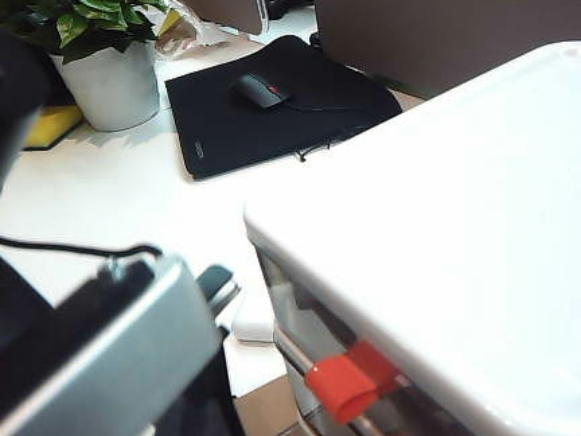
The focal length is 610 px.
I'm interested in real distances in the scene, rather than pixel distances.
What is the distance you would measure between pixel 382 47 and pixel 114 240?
444 mm

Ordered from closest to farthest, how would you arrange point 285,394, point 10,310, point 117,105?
point 10,310 → point 285,394 → point 117,105

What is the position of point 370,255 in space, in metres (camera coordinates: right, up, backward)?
(0.022, -0.010, -0.168)

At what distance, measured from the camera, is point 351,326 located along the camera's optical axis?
0.16 m

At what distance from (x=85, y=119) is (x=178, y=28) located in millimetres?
358

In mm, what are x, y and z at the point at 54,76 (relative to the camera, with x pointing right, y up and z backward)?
(-391, 235, -987)

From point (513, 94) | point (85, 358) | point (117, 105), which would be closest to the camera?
point (85, 358)

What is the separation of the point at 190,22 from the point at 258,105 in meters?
0.47

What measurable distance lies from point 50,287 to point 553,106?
538 millimetres

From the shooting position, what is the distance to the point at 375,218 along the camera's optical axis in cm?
18.2

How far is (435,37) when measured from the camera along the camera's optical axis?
0.74 meters

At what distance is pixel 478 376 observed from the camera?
0.423 ft

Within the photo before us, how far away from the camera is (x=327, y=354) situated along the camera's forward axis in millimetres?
191

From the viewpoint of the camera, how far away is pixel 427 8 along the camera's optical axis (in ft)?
2.39

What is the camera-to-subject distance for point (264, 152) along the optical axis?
0.76 metres

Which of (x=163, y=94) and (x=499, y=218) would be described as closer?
(x=499, y=218)

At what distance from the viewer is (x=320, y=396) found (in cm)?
16.8

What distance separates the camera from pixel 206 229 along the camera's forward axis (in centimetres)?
66.0

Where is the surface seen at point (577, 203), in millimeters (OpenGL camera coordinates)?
(78, 4, -172)

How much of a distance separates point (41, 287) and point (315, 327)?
51.3 cm

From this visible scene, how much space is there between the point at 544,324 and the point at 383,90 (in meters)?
0.71

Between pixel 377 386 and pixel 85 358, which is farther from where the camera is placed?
pixel 377 386

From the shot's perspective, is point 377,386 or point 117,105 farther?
point 117,105
